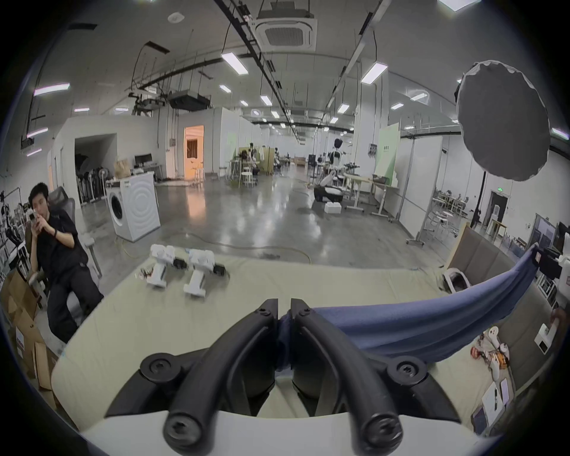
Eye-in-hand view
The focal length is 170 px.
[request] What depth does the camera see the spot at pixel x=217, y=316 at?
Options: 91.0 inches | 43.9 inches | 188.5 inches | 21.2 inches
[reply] 21.2 inches
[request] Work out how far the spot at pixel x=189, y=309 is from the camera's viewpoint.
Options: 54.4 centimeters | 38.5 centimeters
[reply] 54.4 centimeters
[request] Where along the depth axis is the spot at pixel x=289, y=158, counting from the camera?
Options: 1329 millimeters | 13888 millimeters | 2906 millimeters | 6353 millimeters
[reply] 6353 millimeters
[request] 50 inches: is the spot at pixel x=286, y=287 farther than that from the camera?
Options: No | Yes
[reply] No
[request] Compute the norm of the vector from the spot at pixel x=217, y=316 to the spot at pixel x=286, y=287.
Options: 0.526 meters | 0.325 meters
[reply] 0.325 meters
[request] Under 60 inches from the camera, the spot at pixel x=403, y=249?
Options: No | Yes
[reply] No
